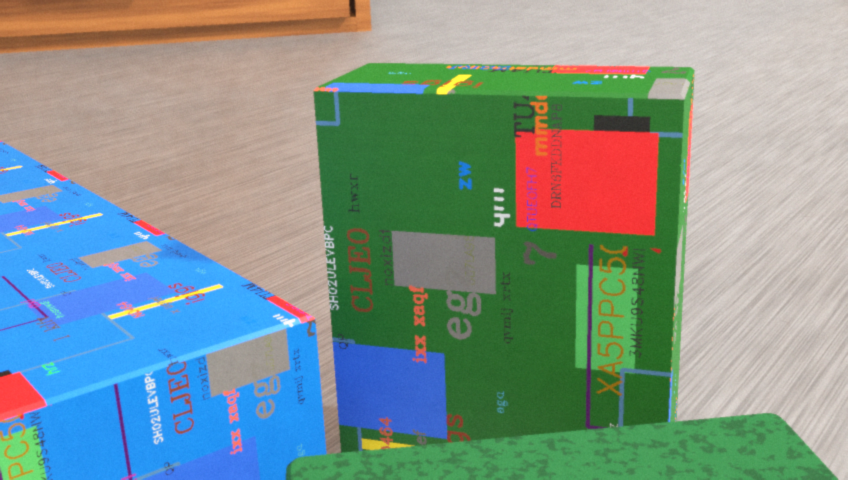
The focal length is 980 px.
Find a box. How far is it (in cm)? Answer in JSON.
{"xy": [503, 247], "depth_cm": 20.1}
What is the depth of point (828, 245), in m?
0.365
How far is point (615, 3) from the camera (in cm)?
115.1
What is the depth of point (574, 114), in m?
0.187
